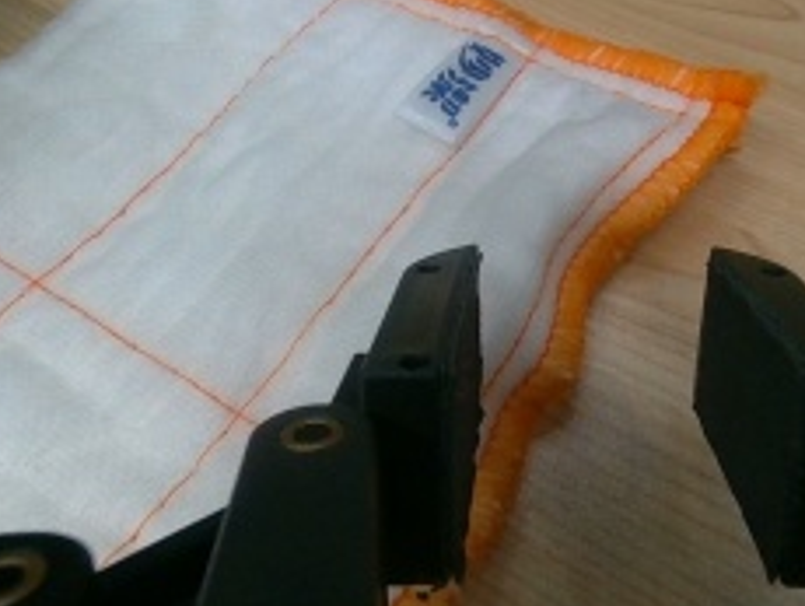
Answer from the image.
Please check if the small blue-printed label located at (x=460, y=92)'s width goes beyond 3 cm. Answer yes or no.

No.

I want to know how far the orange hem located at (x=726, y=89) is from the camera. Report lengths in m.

Around 0.146 m.

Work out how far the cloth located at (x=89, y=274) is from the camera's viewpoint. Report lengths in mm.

Around 138 mm.

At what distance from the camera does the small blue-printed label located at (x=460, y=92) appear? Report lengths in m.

Around 0.151 m.

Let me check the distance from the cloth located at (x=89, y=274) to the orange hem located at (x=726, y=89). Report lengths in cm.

Around 12.4 cm.

